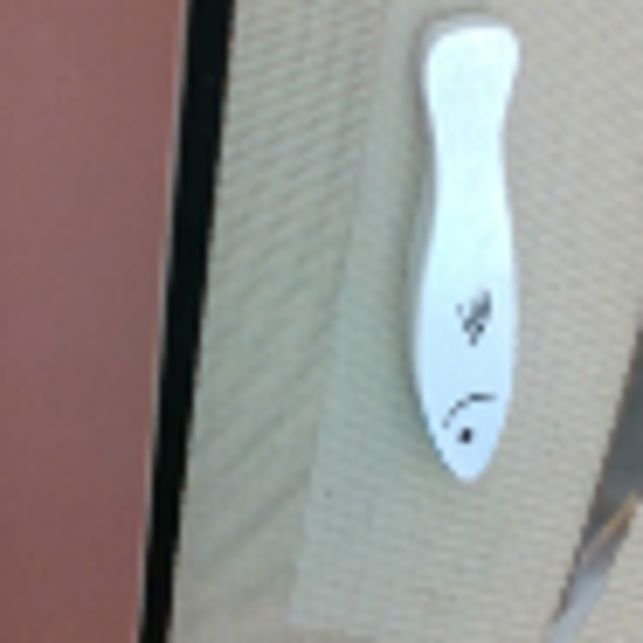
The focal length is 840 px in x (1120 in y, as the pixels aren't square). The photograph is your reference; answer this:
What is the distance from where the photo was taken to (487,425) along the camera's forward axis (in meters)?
0.28

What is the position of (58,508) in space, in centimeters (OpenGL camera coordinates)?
(-7.2, -3.9, -23.0)

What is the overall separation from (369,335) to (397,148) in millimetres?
48

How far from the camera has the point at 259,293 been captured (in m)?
0.28

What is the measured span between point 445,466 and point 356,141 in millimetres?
94

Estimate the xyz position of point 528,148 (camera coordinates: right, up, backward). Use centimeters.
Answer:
(6.4, 4.0, -26.5)

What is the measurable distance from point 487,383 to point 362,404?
1.67 inches

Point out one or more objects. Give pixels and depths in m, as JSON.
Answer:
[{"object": "board", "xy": [369, 300], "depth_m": 0.279}, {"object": "fish", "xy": [466, 245], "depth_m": 0.264}]

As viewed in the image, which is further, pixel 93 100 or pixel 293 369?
pixel 293 369

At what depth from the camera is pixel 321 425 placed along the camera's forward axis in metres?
0.29

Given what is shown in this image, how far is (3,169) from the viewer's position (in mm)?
207

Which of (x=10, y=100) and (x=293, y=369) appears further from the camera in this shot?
(x=293, y=369)

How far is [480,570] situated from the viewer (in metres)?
0.31

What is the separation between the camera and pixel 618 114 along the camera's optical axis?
26.3 centimetres

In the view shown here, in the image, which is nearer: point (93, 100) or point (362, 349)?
point (93, 100)

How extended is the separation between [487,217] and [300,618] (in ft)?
0.44

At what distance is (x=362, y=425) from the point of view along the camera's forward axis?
0.29m

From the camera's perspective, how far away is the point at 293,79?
0.26 m
